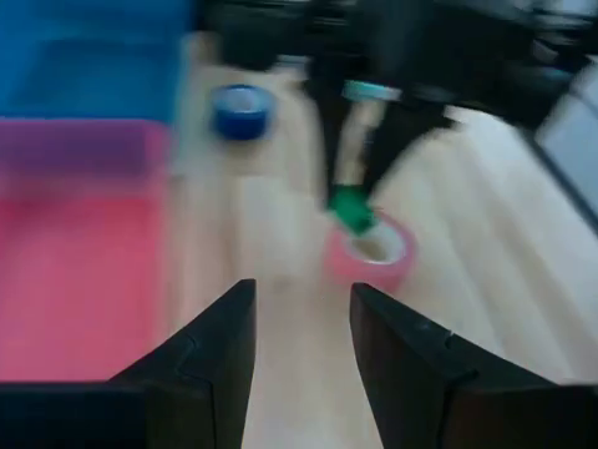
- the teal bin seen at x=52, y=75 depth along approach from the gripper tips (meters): 0.36
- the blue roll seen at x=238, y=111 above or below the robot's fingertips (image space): above
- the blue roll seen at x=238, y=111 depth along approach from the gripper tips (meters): 0.29
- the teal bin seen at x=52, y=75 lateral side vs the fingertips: left
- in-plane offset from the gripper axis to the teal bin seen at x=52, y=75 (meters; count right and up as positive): [-0.24, 0.06]
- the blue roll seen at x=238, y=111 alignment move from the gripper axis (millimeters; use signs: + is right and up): [-38, 29]
